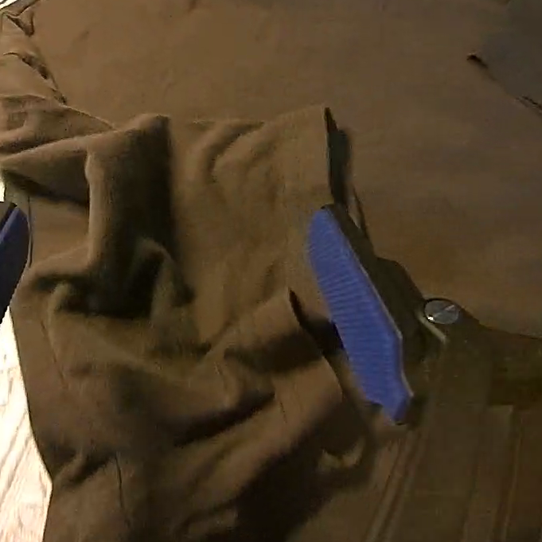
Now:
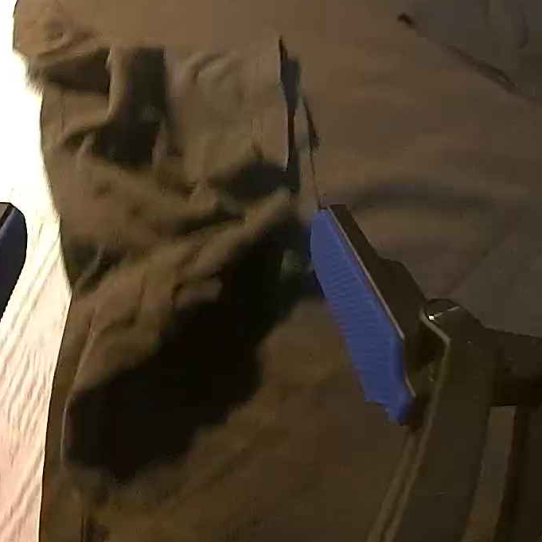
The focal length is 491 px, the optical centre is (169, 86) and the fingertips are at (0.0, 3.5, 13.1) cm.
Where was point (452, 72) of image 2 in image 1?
[533, 137]
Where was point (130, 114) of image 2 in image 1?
[120, 251]
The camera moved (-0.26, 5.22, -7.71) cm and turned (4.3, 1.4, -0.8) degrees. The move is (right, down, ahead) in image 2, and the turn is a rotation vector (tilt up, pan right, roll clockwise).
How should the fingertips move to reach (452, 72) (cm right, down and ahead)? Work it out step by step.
Match in image 1: (533, 137)
Lens distortion: too large to triangulate
Estimated depth ≈ 27.2 cm
Right of the camera ≈ 17.8 cm
Down from the camera ≈ -0.9 cm
Offset = (right, down, depth) - fingertips = (17.8, -0.9, 27.2) - (0.0, 3.5, 13.1) = (17.8, -4.4, 14.1) cm
Between the fingers? no
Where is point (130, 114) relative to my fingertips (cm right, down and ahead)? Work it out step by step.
Match in image 1: (120, 251)
Lens distortion: small
With the camera's turn undone = (120, 251) rotated by (-4.3, -1.4, 0.8) degrees = (104, 293)
Parallax in y = 293 - 114 = 179 px
Pixels from centre = 293 - 86 = 207 px
Depth = (focal length * move down - pixels from centre * move ahead) / parallax = (491 * 5.22 - 207 * (-7.71)) / 179 = (2563.02 - (-1595.97)) / 179 = 4158.99 / 179 = 23.2 cm
Right of the camera = (x - centre x) * depth / focal length = (130 - 169) * 23.2 / 491 = -1.8 cm
Down from the camera = (y - centre y) * depth / focal length = (114 - 86) * 23.2 / 491 = 1.3 cm
Offset = (right, down, depth) - fingertips = (-1.8, 1.3, 23.2) - (0.0, 3.5, 13.1) = (-1.8, -2.2, 10.1) cm
Between the fingers? no
